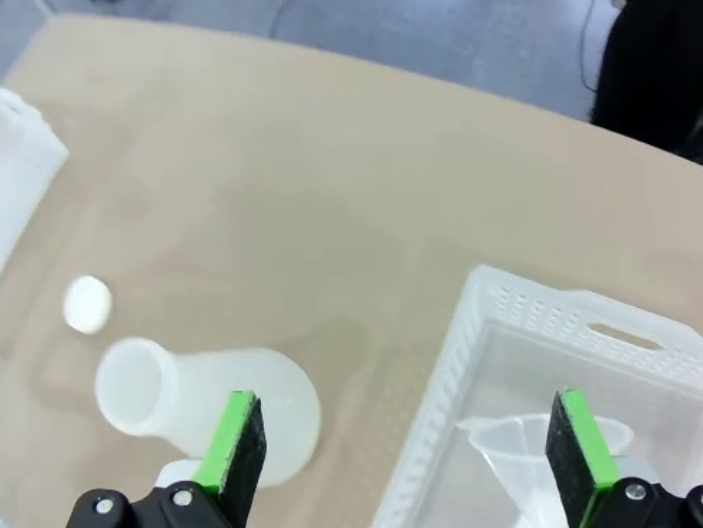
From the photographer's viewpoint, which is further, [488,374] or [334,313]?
[334,313]

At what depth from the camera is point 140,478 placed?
39.4cm

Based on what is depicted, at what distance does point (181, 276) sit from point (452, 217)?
242mm

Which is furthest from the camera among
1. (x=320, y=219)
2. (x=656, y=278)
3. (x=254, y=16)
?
(x=254, y=16)

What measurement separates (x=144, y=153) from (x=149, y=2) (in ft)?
6.281

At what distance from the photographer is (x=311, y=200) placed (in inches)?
17.49

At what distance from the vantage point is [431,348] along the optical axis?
14.82 inches

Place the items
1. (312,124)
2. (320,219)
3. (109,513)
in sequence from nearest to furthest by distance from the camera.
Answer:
1. (109,513)
2. (320,219)
3. (312,124)

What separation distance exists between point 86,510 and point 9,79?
82.5 centimetres

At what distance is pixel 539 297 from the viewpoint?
1.001 feet

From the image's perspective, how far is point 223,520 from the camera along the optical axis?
0.286 ft

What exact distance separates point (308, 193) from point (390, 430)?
21.1cm

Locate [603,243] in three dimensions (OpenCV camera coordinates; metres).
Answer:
(0.197, -0.016, 0.372)

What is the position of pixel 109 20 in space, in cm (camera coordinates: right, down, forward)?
(-35.5, -34.5, 63.2)

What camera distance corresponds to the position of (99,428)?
0.419m

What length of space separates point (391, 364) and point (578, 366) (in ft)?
0.455

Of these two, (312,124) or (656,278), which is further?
(312,124)

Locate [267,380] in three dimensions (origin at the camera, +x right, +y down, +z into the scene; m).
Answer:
(-0.055, 0.074, 0.325)

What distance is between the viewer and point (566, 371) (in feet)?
1.137

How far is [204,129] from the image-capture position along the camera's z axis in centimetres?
50.4

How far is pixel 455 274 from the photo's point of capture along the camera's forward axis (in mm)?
392

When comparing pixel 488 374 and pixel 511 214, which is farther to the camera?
pixel 511 214

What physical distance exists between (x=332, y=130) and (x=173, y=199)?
0.168 metres
